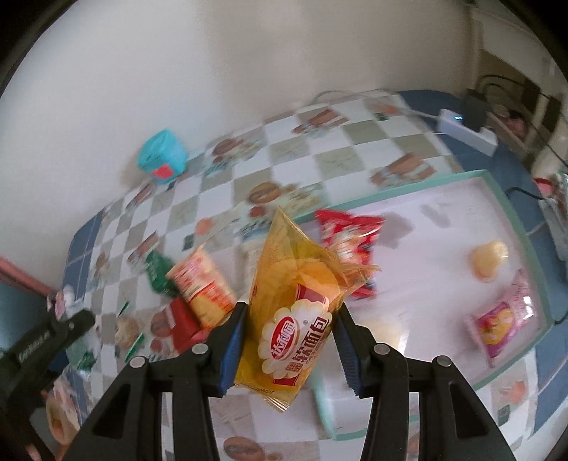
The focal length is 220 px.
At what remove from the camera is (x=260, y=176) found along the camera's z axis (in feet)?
1.05

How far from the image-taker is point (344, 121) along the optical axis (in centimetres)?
33.0

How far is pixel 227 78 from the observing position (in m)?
0.30

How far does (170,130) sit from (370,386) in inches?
20.06

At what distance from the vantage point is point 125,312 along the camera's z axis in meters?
0.29

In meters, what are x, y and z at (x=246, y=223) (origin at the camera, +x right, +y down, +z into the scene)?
(-0.055, -0.036, 0.289)

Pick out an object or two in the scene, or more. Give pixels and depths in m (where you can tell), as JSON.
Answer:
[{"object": "yellow bread bag", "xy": [295, 312], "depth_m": 0.094}, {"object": "tray", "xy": [511, 209]}]

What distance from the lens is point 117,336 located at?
24.9 cm

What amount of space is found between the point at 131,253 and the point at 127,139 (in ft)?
0.86

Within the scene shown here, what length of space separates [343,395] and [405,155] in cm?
31.9

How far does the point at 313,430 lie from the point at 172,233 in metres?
0.34

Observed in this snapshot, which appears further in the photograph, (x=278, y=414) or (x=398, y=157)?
(x=398, y=157)

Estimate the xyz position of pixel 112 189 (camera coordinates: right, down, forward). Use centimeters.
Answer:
(-48.6, -16.7, 44.2)

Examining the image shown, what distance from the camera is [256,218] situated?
0.945 ft

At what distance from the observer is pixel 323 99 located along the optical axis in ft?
1.17

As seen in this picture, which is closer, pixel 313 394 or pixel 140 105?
pixel 313 394

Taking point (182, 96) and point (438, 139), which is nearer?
point (438, 139)

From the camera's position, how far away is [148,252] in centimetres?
32.6
